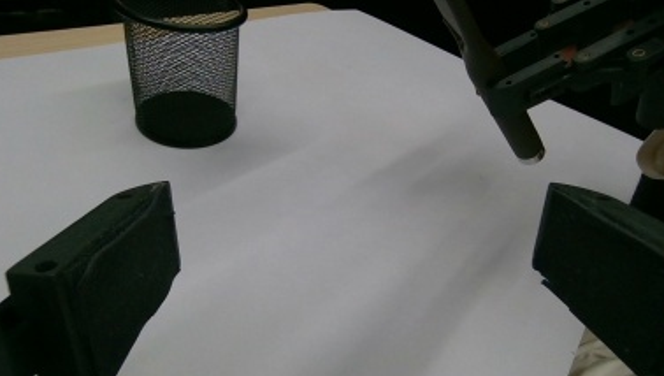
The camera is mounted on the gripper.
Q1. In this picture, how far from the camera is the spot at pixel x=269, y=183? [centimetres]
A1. 29.5 centimeters

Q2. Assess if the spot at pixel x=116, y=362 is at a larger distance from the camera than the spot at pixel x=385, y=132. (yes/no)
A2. no

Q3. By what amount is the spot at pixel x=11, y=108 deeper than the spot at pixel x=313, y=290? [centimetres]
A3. 6.9 centimeters

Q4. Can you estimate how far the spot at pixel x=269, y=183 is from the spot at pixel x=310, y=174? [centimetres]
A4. 3.6 centimeters

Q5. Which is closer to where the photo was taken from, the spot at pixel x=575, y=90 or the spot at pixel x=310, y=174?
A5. the spot at pixel x=575, y=90

